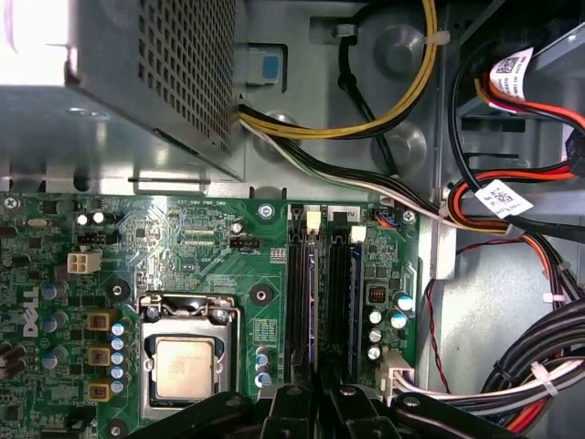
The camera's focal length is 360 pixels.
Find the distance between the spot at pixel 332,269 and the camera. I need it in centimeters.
17.7cm
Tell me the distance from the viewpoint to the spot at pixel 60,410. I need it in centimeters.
18.9cm
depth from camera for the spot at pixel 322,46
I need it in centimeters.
19.2cm
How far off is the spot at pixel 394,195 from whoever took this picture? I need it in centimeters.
17.8cm
